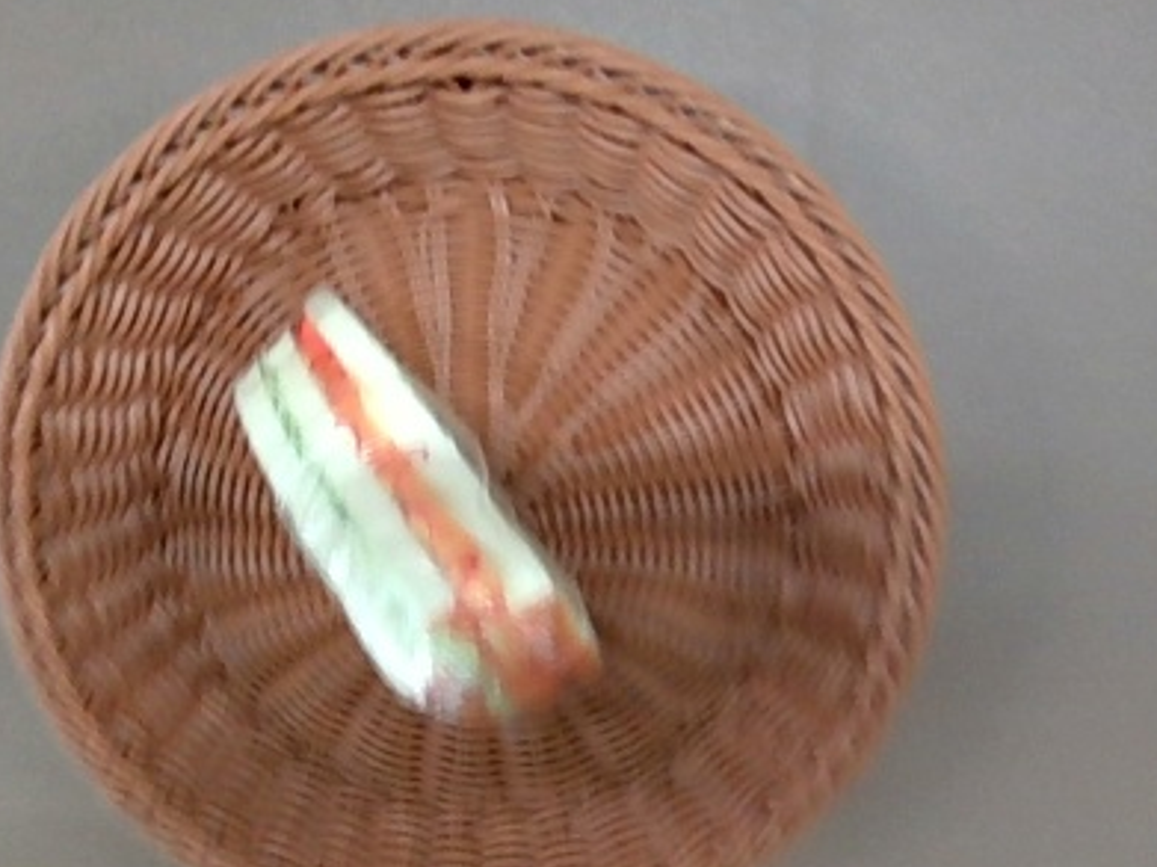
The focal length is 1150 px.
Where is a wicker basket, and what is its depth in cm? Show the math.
Position in the image: (800, 717)
Edge pixels: (42, 702), (889, 278)
Size in pixels = √((889 - 42)² + (702 - 278)²) = 947 px
True size ≈ 29.1 cm
Depth = focal length · true size / size in pixels = 1150 · 29.1 / 947 = 35.3 cm
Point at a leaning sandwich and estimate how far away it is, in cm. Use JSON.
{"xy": [415, 507], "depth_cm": 30.6}
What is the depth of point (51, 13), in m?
0.366
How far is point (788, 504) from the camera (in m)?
0.388
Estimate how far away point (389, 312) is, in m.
0.377
